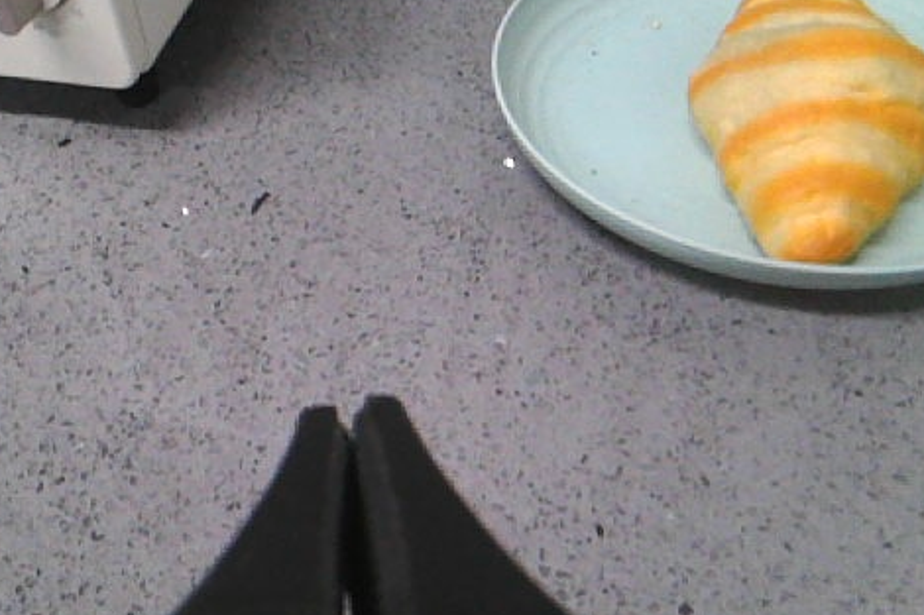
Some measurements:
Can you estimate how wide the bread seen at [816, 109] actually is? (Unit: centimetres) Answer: Around 7.9 cm across.
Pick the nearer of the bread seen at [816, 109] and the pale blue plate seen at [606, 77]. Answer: That's the bread.
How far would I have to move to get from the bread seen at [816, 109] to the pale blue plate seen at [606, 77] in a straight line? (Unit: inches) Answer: Around 3.7 in.
